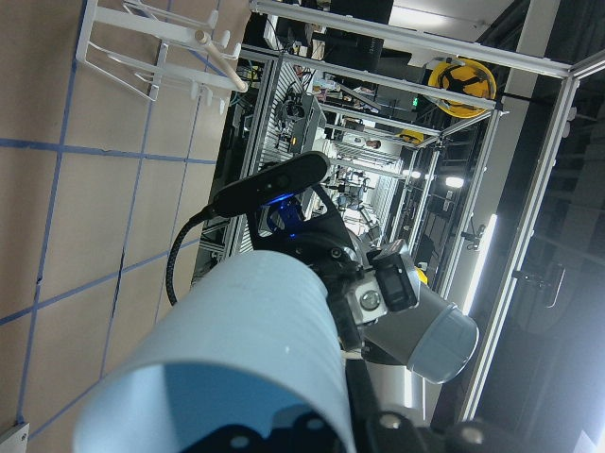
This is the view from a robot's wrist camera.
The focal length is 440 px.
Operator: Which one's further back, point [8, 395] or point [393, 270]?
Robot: point [8, 395]
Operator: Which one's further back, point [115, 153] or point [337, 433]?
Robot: point [115, 153]
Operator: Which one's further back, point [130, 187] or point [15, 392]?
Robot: point [130, 187]
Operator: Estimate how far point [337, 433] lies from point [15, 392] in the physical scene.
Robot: 72.6 cm
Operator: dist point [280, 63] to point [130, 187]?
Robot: 122.5 cm
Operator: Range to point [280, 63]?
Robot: 186.7 cm
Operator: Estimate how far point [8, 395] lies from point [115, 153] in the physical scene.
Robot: 40.7 cm
